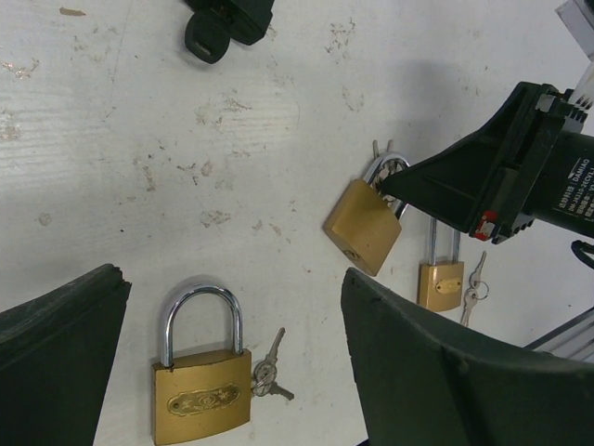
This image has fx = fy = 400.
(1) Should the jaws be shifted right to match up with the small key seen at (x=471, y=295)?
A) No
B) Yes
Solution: B)
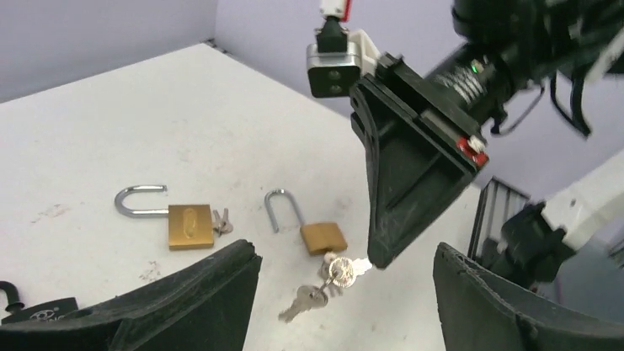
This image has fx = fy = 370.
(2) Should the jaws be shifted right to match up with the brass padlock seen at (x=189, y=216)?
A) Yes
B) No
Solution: B)
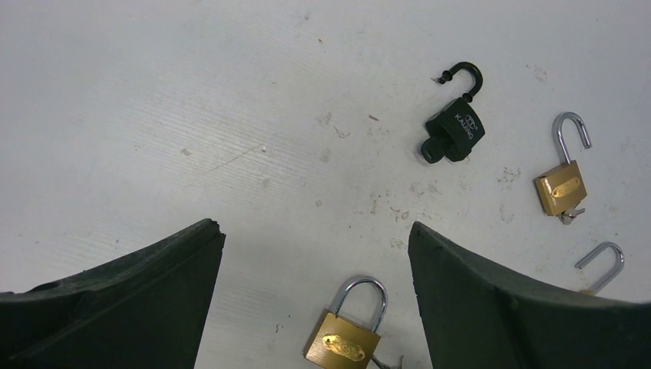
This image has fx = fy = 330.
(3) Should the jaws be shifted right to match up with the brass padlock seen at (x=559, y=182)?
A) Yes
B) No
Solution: A)
